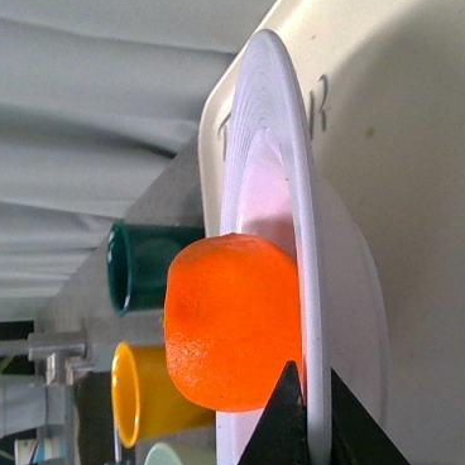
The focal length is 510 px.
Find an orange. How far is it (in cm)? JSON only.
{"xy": [233, 329], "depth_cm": 15.3}
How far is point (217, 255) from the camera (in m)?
0.160
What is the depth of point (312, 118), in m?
0.265
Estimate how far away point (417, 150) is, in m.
0.200
